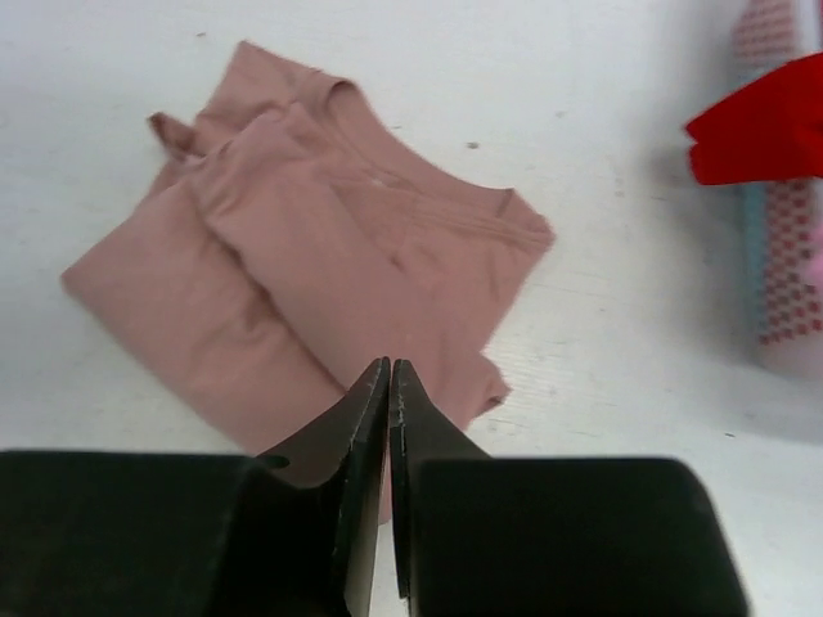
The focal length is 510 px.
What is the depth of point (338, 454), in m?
0.080
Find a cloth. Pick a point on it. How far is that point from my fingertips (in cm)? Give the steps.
Where the fingertips would meet: at (390, 372), depth ≈ 14.9 cm
Cloth: at (296, 250), depth ≈ 28.2 cm
Forward = object depth - fingertip depth = 28.2 - 14.9 = 13.3 cm
Right of the fingertips ≈ -5.8 cm
Down from the fingertips ≈ -5.4 cm
Straight-line distance = √(forward² + right² + down²) = √(13.3² + (-5.8)² + (-5.4)²) = 15.5 cm
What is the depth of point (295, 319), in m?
0.269
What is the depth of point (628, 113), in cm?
38.1
